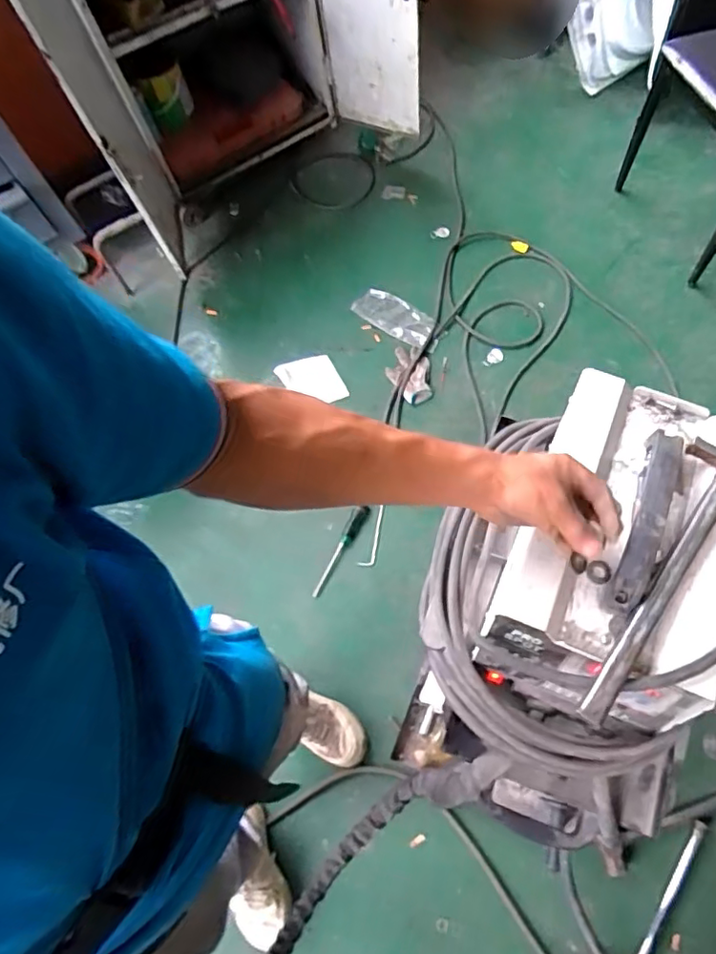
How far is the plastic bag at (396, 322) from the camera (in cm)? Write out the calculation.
Endpoints: (355, 299), (426, 340)
Actual size: about 23.8 cm
Size in the image = sqrt((426 - 355)^2 + (340 - 299)^2) = 82 px
Focal length: about 560 px
Distance = focal length * actual size / size in the image = 560 * 23.8 / 82 = 162.5 cm
